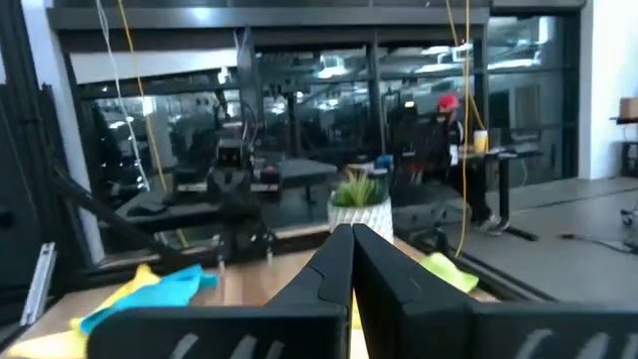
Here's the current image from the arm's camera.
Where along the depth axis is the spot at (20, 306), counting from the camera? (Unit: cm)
Approximately 60.0 cm.
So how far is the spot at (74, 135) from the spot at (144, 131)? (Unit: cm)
Just about 44.3 cm.
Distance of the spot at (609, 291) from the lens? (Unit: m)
Close to 1.895 m.
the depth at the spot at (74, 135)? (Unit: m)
It's roughly 2.279 m from the lens.
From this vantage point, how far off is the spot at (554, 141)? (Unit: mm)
Depth: 3779 mm.
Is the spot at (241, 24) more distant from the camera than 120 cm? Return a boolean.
true
